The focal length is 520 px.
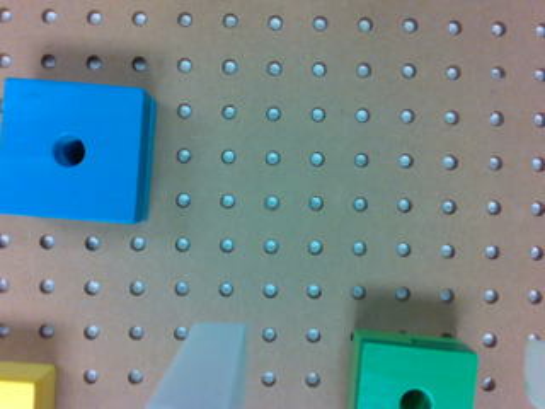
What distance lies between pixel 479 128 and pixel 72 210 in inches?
8.94

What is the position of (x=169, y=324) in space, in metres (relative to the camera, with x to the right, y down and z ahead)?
(-0.060, 0.070, 0.301)

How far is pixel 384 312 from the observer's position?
302 millimetres

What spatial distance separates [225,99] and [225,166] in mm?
38

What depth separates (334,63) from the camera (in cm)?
29.8

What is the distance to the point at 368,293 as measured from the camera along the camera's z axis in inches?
11.88

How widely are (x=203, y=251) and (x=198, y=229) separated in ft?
0.043

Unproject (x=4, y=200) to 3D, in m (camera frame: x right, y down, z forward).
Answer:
(-0.136, -0.002, 0.266)

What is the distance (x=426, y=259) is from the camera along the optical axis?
0.990ft

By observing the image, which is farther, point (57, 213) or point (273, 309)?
point (273, 309)

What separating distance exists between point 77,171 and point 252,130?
97 mm

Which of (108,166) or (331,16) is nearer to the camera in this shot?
(108,166)

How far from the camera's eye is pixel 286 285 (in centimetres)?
30.1

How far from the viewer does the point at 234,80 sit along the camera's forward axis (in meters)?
0.298

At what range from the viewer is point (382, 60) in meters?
0.299

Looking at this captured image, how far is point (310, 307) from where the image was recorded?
0.302 meters
